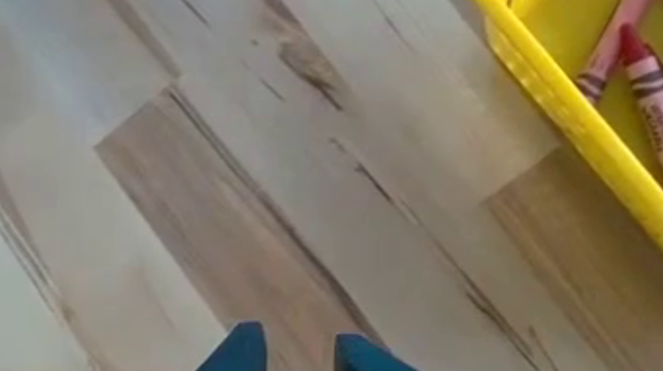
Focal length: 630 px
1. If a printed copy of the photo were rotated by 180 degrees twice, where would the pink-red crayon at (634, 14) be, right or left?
right
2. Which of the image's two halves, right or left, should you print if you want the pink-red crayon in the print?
right
